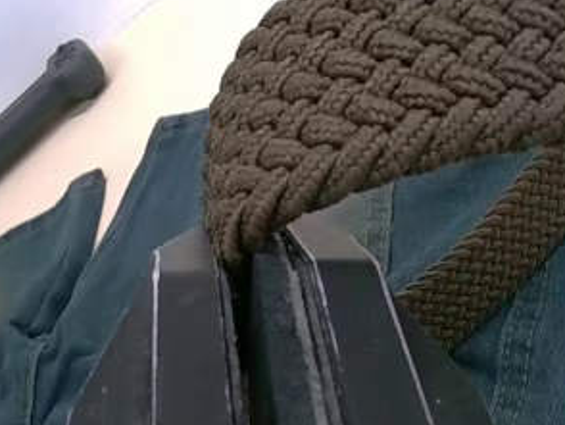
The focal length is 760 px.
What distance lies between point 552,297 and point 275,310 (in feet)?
0.638

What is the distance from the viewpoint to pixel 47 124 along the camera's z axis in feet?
2.277

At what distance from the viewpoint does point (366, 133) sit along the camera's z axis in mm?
78

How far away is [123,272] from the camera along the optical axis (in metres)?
0.427

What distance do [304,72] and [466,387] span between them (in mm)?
38

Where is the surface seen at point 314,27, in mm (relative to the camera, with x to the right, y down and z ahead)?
(3, -20, 87)

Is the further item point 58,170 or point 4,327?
point 58,170

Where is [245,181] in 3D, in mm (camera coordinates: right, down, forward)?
(-4, -3, 82)

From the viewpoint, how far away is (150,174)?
48.5 cm

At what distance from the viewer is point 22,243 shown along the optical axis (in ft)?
1.791

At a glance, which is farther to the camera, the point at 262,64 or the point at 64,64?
the point at 64,64

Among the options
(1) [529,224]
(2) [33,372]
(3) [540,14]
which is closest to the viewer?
(3) [540,14]

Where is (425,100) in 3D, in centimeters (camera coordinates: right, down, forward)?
(1.4, -1.1, 7.8)

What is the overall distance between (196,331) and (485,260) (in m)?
0.192

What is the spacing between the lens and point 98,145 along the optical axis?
59.3 cm

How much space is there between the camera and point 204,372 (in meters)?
0.064

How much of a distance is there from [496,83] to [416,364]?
0.030m

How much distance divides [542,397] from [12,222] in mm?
482

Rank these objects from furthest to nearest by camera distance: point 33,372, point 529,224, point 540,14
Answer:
point 33,372 → point 529,224 → point 540,14

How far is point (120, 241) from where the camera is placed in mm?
452

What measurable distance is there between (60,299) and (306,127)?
1.306 ft

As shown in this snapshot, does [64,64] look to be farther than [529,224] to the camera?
Yes

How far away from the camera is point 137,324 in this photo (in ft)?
0.227
